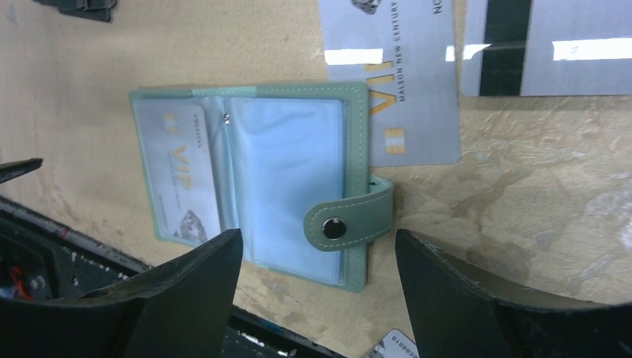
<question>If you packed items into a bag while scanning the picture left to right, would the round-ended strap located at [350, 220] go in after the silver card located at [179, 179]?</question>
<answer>yes</answer>
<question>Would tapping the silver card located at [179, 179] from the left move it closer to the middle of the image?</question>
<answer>yes</answer>
